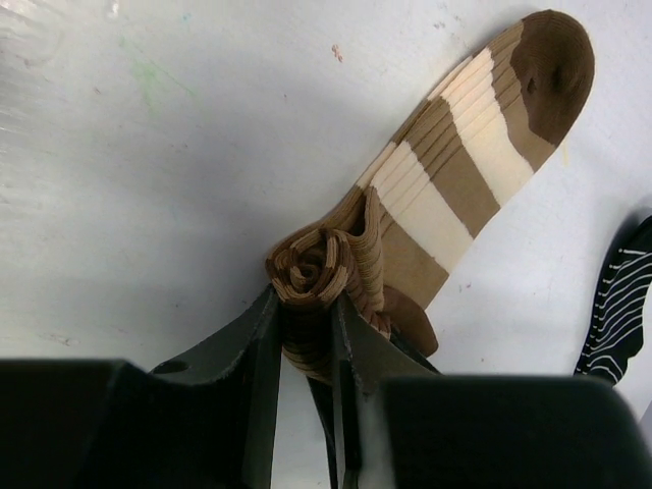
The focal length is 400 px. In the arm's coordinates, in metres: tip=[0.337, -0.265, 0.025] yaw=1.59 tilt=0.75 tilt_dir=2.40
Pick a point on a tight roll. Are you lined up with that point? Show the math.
Tight roll: pixel (311, 267)
Where the gripper would land if it went straight down: (308, 294)
Error right in the picture ≈ 0.001 m
Error up in the picture ≈ 0.011 m
Picture right, in the arm's axes = (cos(yaw), sin(yaw)) = (cos(1.59), sin(1.59)) = (-0.019, 1.000)
Picture up, in the arm's axes = (-sin(yaw), cos(yaw)) = (-1.000, -0.019)
Move = error right * picture right + error up * picture up = 0.001 * (-0.019, 1.000) + 0.011 * (-1.000, -0.019) = (-0.011, 0.001) m
Target = tip + move = (0.337, -0.265) + (-0.011, 0.001) = (0.326, -0.264) m
Length of the move = sqrt((-0.011)^2 + 0.001^2) = 0.011 m
Lined up (within 0.02 m)? 0.011 < 0.02, so yes
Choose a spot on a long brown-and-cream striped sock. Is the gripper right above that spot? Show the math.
Long brown-and-cream striped sock: pixel (448, 173)
Where the gripper would land if it went straight down: (308, 294)
Error right in the picture ≈ 0.077 m
Error up in the picture ≈ 0.038 m
Picture right, in the arm's axes = (cos(yaw), sin(yaw)) = (cos(1.59), sin(1.59)) = (-0.019, 1.000)
Picture up, in the arm's axes = (-sin(yaw), cos(yaw)) = (-1.000, -0.019)
Move = error right * picture right + error up * picture up = 0.077 * (-0.019, 1.000) + 0.038 * (-1.000, -0.019) = (-0.039, 0.076) m
Target = tip + move = (0.337, -0.265) + (-0.039, 0.076) = (0.298, -0.189) m
Length of the move = sqrt((-0.039)^2 + 0.076^2) = 0.085 m
Lined up (within 0.02 m)? 0.085 >= 0.02, so no
